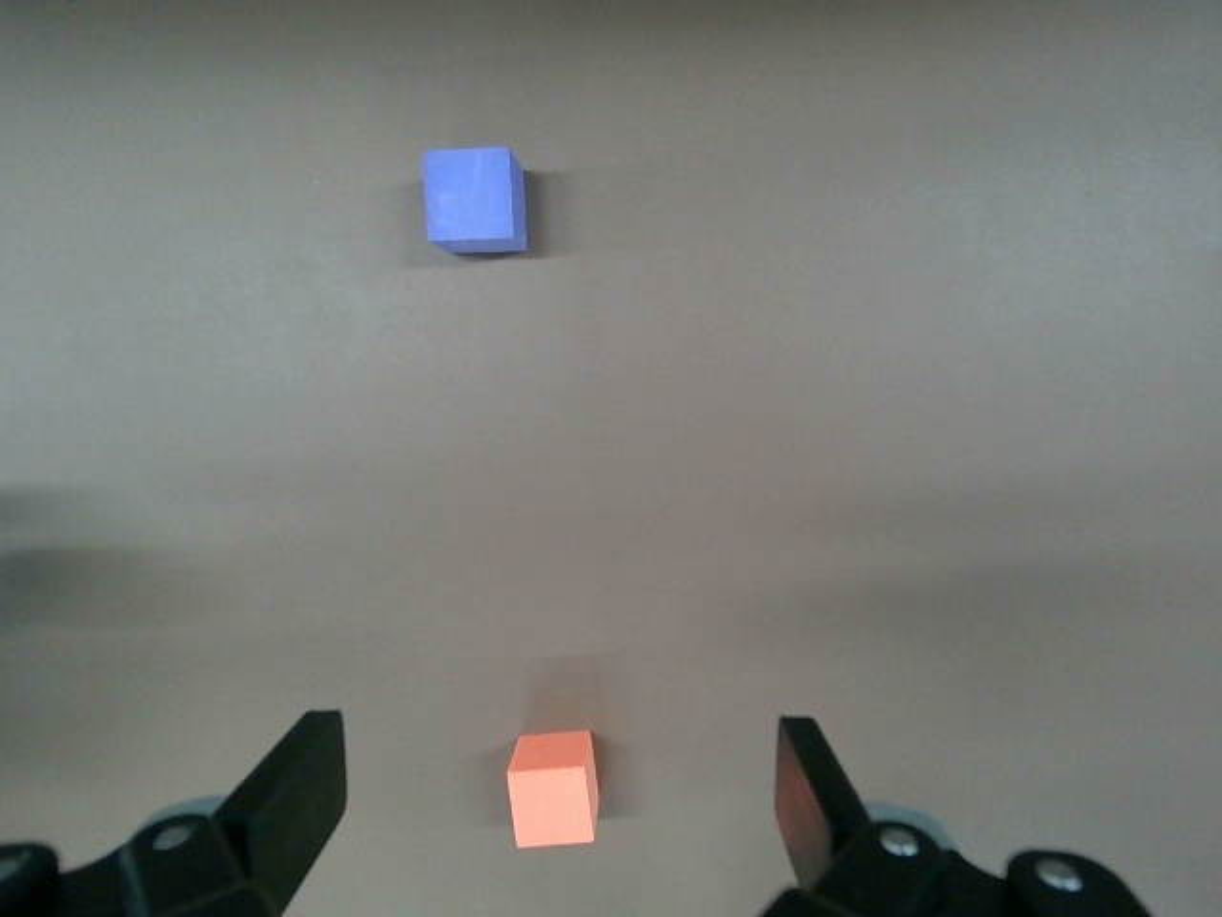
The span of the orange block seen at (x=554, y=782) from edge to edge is 2.6 in.
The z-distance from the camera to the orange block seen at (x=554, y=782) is 22.2 in.
